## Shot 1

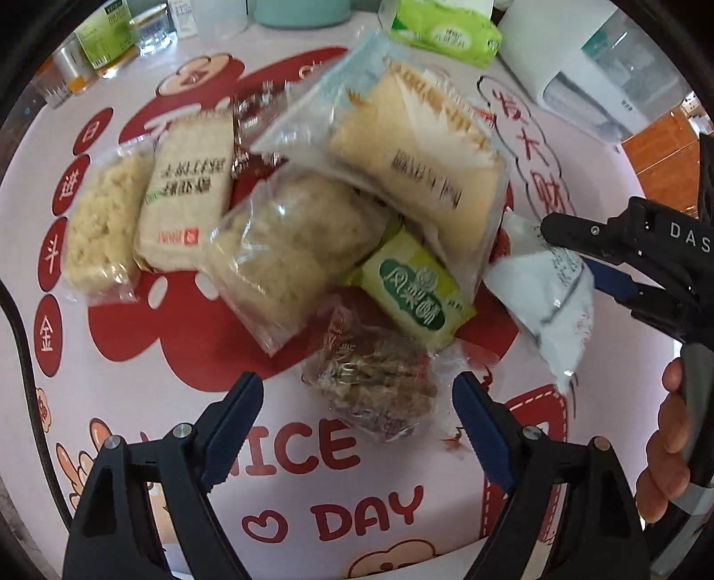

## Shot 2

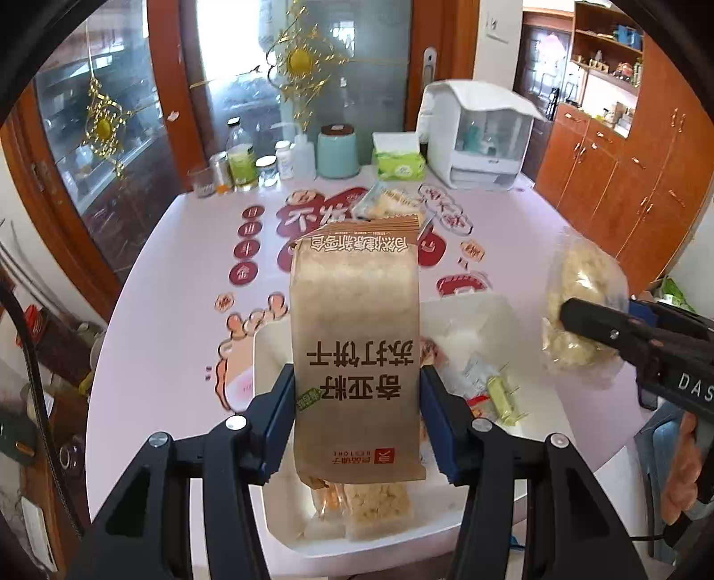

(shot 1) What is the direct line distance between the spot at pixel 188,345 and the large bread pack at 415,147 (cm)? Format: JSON {"answer_cm": 15.7}
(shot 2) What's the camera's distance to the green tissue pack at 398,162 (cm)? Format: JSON {"answer_cm": 62.6}
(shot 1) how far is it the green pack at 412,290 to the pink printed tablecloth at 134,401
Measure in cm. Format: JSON {"answer_cm": 17.6}
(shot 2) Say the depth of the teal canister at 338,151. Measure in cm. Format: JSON {"answer_cm": 60.4}
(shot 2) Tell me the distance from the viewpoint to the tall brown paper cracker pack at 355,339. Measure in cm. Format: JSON {"answer_cm": 11.0}
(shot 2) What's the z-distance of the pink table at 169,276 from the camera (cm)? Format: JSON {"answer_cm": 45.4}
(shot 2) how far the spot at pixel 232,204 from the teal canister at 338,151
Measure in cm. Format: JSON {"answer_cm": 29.2}
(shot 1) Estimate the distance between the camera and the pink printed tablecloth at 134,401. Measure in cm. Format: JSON {"answer_cm": 11.7}
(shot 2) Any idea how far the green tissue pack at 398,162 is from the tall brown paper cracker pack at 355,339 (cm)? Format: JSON {"answer_cm": 64.3}
